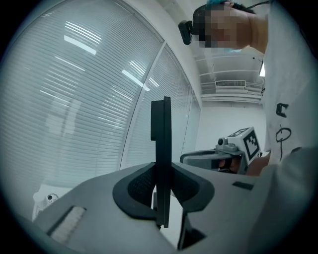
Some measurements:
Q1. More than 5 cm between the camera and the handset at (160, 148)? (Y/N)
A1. Y.

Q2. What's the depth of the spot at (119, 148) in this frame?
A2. 46.9 cm.

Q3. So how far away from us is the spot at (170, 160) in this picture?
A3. 8.8 cm.

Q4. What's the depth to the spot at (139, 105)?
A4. 51.5 cm.

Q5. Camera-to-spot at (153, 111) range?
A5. 9.3 cm.

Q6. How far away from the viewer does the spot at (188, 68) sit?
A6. 119.9 cm.

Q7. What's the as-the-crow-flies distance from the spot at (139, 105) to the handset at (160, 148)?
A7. 48.4 cm.

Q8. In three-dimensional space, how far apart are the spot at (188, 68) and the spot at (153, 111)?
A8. 166.7 cm.

